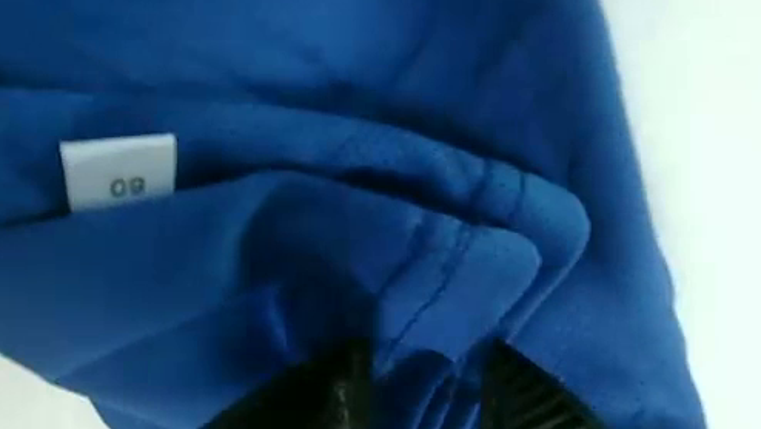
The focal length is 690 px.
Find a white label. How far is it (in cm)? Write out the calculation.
Pixel: (119, 173)
Edge pixels: (64, 178), (175, 164)
Apparent size = sqrt((175 - 64)**2 + (178 - 164)**2) = 112 px
Real size ~ 1.9 cm
Depth = focal length * real size / apparent size = 690 * 1.9 / 112 = 11.7 cm
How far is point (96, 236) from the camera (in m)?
0.128
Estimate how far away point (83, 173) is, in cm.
12.6
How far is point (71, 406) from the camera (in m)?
0.155
